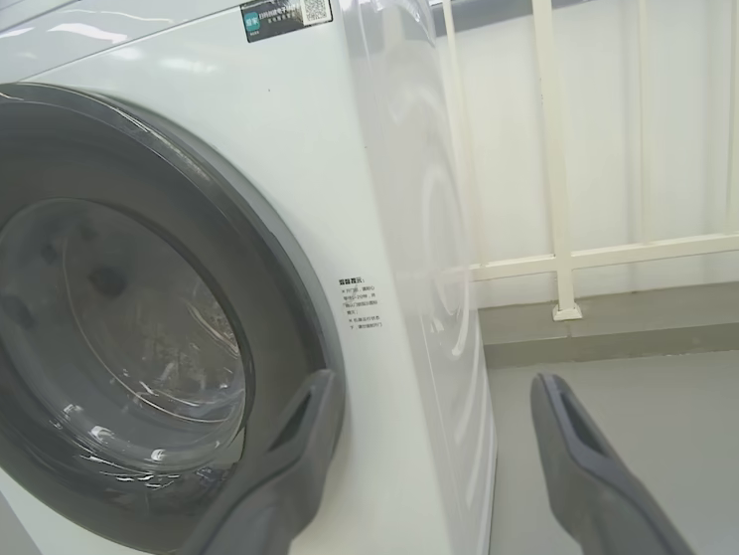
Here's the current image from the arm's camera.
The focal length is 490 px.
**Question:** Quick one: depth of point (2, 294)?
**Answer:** 0.531m

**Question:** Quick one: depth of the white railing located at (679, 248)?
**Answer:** 1.037m

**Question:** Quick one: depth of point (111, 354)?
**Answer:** 0.597m

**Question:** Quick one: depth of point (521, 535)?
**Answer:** 0.675m

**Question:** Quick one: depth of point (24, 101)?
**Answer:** 0.393m

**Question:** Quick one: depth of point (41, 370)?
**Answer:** 0.562m

